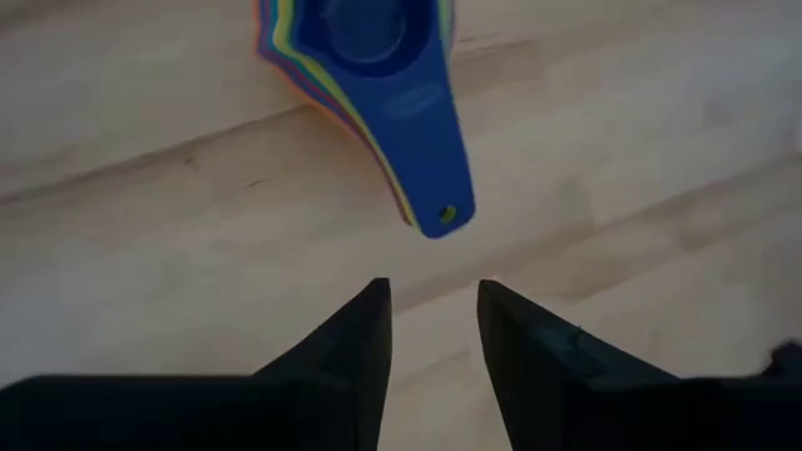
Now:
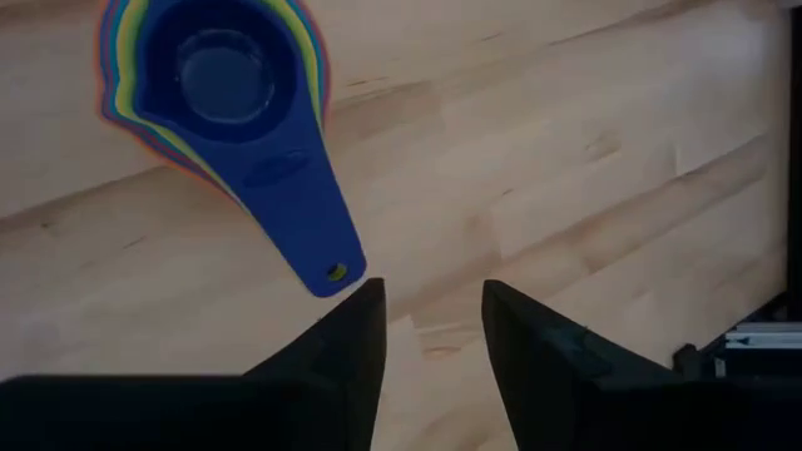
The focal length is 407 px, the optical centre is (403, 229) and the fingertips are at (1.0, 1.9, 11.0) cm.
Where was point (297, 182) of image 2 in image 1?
[423, 119]
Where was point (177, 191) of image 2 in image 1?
[300, 136]
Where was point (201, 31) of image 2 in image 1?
out of view
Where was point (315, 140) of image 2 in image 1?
[442, 78]
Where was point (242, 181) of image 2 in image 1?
[375, 113]
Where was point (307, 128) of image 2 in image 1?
[436, 66]
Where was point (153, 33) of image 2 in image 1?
out of view
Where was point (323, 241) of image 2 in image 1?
[440, 180]
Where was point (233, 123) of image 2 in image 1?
[367, 62]
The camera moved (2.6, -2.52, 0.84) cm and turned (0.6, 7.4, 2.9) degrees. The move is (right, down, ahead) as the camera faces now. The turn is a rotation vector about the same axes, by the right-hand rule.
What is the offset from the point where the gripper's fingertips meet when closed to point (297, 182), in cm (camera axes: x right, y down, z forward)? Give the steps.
Same point in image 1: (423, 119)
Lens distortion: small
Without the rotation = (423, 119) rotated by (-0.6, -7.4, -2.9) degrees = (365, 124)
Parallax in x = 365 - 297 = 68 px
Pixels from centre = 365 - 403 = -38 px
Depth = (focal length * move right - pixels from centre * move ahead) / parallax = (407 * 2.6 - (-38) * 0.84) / 68 = (1058.2 - (-31.92)) / 68 = 1090.12 / 68 = 16.0 cm
Right of the camera = (x - centre x) * depth / focal length = (297 - 403) * 16.0 / 407 = -4.2 cm
Down from the camera = (y - centre y) * depth / focal length = (182 - 229) * 16.0 / 407 = -1.8 cm
From the fingertips = (right, down, depth) - fingertips = (-4.2, -1.8, 16.0) - (1.0, 1.9, 11.0) = (-5.2, -3.7, 5.0) cm
Is that point where the fingertips would close? no
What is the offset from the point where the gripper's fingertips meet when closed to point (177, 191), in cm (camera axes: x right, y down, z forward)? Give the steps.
Same point in image 1: (300, 136)
Lens distortion: small
Without the rotation = (300, 136) rotated by (-0.6, -7.4, -2.9) degrees = (237, 143)
Parallax in x = 237 - 177 = 60 px
Pixels from centre = 237 - 403 = -166 px
Depth = (focal length * move right - pixels from centre * move ahead) / parallax = (407 * 2.6 - (-166) * 0.84) / 60 = (1058.2 - (-139.44)) / 60 = 1197.64 / 60 = 20.0 cm
Right of the camera = (x - centre x) * depth / focal length = (177 - 403) * 20.0 / 407 = -11.1 cm
Down from the camera = (y - centre y) * depth / focal length = (191 - 229) * 20.0 / 407 = -1.9 cm
From the fingertips = (right, down, depth) - fingertips = (-11.1, -1.9, 20.0) - (1.0, 1.9, 11.0) = (-12.1, -3.8, 9.0) cm
Is that point where the fingertips would close? no
